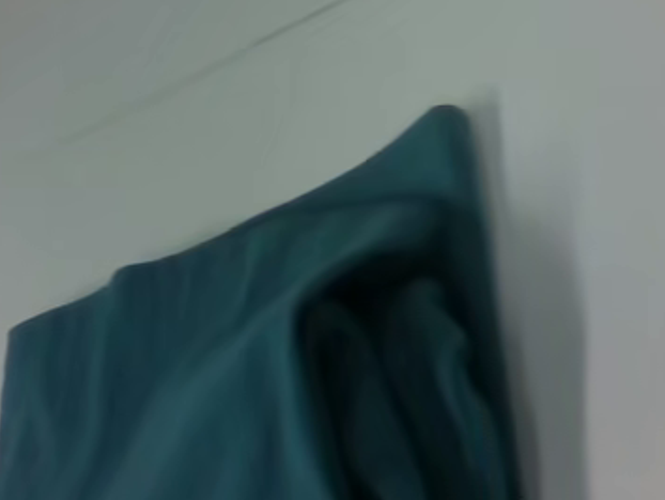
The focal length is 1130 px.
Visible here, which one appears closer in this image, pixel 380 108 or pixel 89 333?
pixel 380 108

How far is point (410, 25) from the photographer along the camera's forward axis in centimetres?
42.4

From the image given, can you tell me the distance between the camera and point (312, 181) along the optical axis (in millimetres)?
437

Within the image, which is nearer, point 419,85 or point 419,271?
point 419,271

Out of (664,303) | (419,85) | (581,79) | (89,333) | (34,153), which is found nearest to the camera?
(664,303)

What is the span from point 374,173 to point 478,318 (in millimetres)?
84

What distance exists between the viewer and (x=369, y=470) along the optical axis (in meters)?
0.325

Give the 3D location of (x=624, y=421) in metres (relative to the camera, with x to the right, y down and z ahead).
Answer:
(0.079, 0.046, 0.318)

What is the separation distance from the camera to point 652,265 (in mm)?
325

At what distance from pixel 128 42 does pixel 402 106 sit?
0.208m

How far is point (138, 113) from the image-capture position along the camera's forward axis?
541 millimetres

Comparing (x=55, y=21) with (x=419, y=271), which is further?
(x=55, y=21)

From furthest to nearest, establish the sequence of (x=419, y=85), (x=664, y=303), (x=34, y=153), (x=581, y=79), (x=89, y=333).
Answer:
(x=34, y=153), (x=89, y=333), (x=419, y=85), (x=581, y=79), (x=664, y=303)

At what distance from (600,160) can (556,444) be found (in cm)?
8.5

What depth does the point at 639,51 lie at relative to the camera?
34.9 cm

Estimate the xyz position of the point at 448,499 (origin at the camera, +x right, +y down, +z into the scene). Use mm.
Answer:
(32, 69, 322)

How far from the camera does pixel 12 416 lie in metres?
0.525

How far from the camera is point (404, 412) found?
1.103 ft

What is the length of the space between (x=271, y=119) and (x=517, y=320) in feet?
0.522

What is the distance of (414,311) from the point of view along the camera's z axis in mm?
349

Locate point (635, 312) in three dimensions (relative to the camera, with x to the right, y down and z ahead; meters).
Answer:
(0.084, 0.017, 0.325)

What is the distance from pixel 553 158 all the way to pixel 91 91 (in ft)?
0.982

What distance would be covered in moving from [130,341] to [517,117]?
0.194 meters
